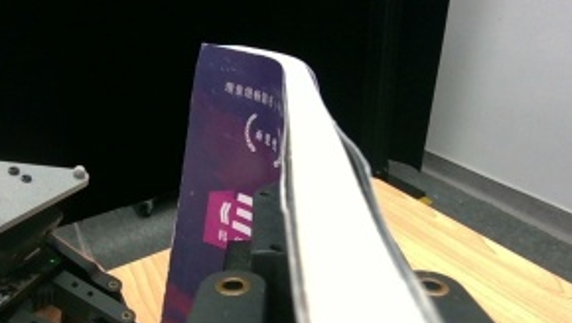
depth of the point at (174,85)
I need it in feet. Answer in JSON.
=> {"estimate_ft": 4.4}
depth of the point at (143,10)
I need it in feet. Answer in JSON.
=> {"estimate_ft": 3.9}
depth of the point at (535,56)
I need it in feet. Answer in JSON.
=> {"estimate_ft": 4.5}
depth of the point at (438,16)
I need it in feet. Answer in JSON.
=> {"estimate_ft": 4.5}
